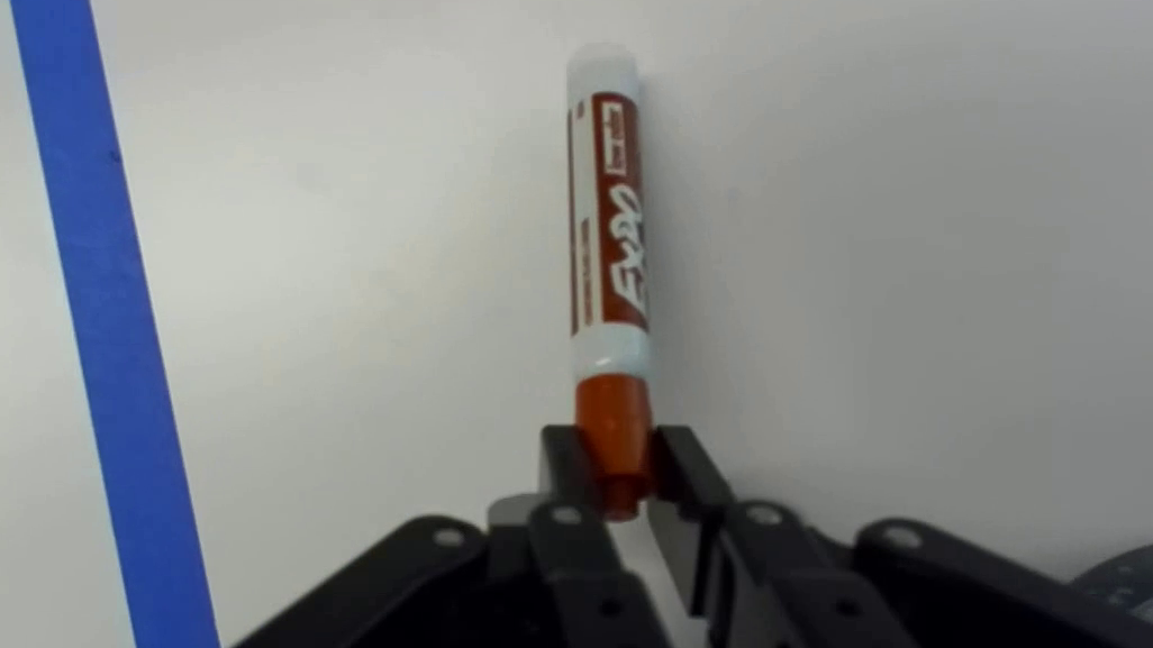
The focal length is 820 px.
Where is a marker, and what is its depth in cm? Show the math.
Location: (606, 276)
Edges: (571, 284), (645, 281)
Size in pixels = √((645 - 571)² + (284 - 281)²) = 74 px
Actual size ≈ 1.7 cm
Depth = focal length × actual size / size in pixels = 820 × 1.7 / 74 = 18.8 cm
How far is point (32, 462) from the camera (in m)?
0.234
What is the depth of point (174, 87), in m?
0.233
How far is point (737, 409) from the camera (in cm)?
21.6
